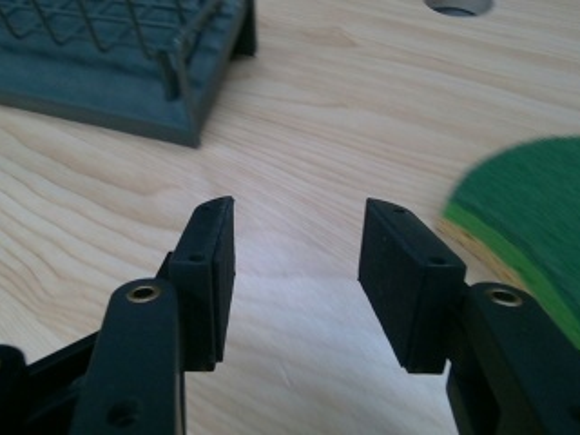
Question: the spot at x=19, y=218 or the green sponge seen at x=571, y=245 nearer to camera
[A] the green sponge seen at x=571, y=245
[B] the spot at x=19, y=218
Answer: A

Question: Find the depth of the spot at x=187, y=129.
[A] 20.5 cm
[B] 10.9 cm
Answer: A

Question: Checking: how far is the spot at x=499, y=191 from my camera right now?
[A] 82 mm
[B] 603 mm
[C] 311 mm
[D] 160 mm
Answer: D

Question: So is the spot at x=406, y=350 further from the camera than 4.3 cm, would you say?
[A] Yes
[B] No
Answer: A

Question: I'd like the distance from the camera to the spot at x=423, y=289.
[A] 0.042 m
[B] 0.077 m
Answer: B

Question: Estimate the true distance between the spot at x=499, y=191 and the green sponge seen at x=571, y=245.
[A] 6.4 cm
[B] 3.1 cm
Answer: B

